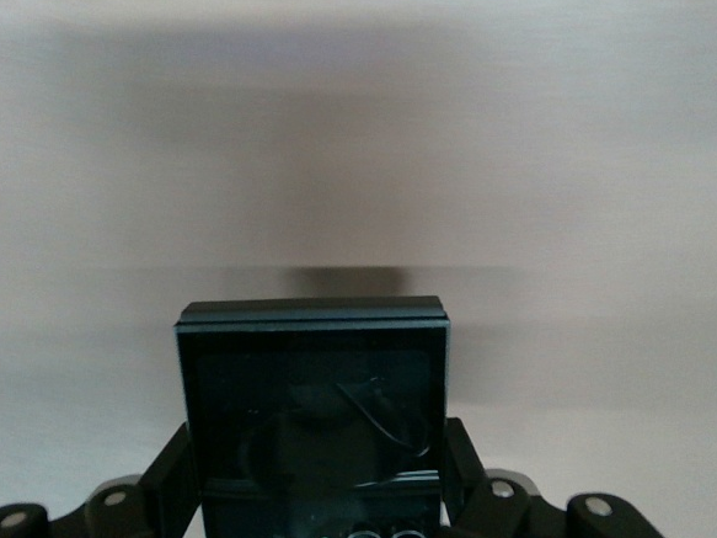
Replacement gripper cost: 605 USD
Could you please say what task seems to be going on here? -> Unclear; perhaps a gripper facing a plain surface.
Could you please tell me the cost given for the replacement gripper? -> The replacement gripper costs 605 USD.
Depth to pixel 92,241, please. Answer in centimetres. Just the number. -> 16.3
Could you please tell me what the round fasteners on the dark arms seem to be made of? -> They seem to be made of metal.
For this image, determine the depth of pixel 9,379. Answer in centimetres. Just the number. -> 19.4
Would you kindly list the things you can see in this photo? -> A dark, glossy rectangular block, black jointed arms with round fasteners, and a plain pale surface with soft shadows are in view.
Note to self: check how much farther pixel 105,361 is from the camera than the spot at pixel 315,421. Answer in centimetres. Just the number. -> 5.6
